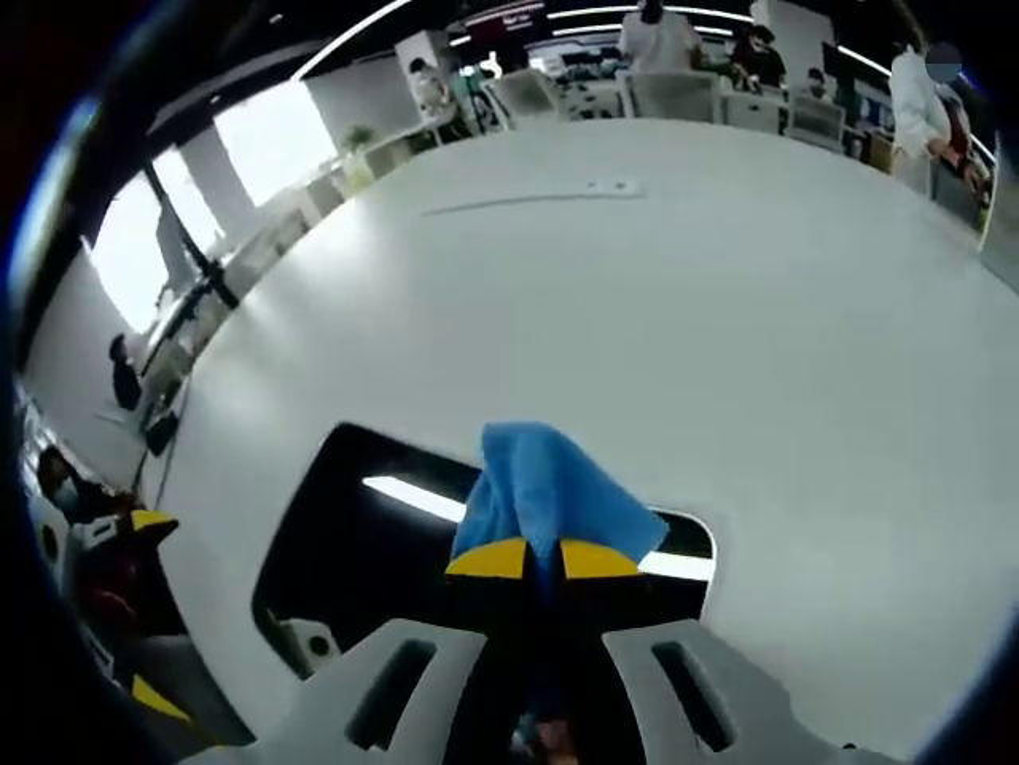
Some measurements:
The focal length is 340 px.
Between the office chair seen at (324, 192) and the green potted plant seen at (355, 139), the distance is 91.4 cm.
